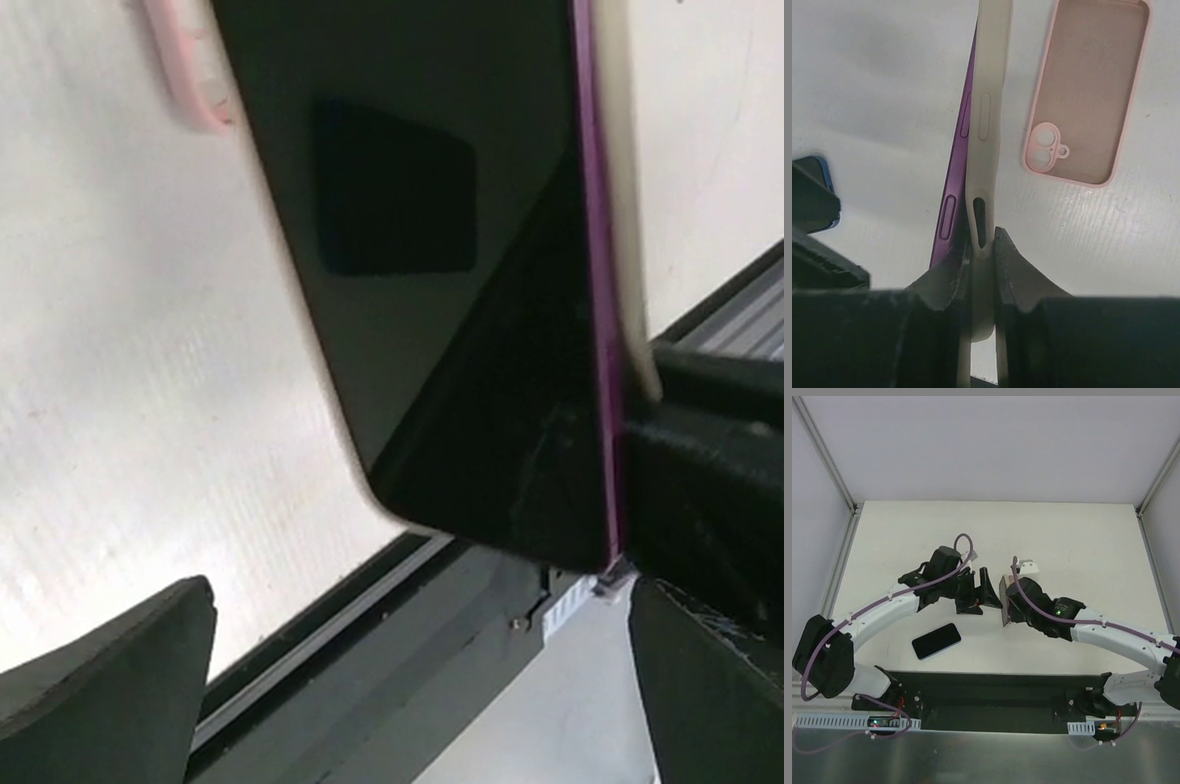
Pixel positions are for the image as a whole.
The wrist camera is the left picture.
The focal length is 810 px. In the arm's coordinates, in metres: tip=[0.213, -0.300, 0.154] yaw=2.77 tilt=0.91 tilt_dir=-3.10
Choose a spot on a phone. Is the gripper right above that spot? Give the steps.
Phone: at (425, 262)
Spot straight below the gripper: (36, 386)
Error right in the picture ≈ 0.022 m
Error up in the picture ≈ 0.053 m
Picture right, in the arm's axes = (cos(yaw), sin(yaw)) = (cos(2.77), sin(2.77)) = (-0.932, 0.363)
Picture up, in the arm's axes = (-sin(yaw), cos(yaw)) = (-0.363, -0.932)
Move = error right * picture right + error up * picture up = 0.022 * (-0.932, 0.363) + 0.053 * (-0.363, -0.932) = (-0.040, -0.041) m
New position = tip + move = (0.213, -0.300) + (-0.040, -0.041) = (0.173, -0.341) m
Distance to move = sqrt((-0.040)^2 + (-0.041)^2) = 0.057 m
Lined up (within 0.02 m)? 0.057 >= 0.02, so no
